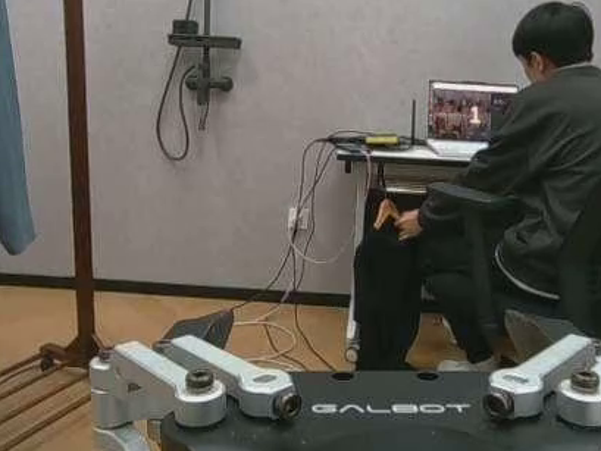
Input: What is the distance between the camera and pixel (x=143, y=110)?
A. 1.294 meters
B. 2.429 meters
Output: B
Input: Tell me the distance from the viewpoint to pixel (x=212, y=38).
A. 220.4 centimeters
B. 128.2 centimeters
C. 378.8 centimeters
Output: A
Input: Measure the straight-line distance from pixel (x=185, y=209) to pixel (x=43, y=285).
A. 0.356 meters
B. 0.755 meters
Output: B
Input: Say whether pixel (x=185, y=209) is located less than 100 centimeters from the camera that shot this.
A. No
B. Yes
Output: A
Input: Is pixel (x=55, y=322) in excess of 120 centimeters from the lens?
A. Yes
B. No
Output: A
